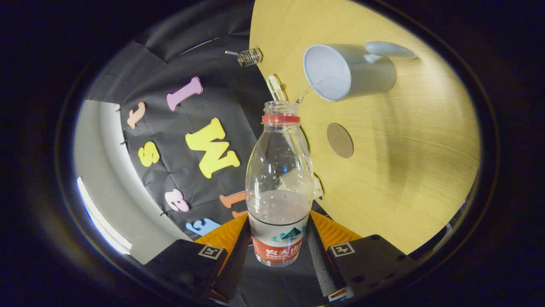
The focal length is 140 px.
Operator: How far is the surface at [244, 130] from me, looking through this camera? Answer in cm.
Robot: 78.2 centimetres
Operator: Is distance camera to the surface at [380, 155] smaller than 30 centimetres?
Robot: Yes
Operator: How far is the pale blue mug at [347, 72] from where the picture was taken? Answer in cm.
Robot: 8.8 centimetres
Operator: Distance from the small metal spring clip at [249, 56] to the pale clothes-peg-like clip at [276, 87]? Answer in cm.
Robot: 20.7 centimetres
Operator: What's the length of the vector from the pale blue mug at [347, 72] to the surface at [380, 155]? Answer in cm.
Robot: 19.6 centimetres
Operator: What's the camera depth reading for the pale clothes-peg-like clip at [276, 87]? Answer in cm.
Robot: 47.7 centimetres
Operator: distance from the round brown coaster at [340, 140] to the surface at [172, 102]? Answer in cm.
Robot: 104.2 centimetres
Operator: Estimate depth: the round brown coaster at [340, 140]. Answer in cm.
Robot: 32.5 centimetres
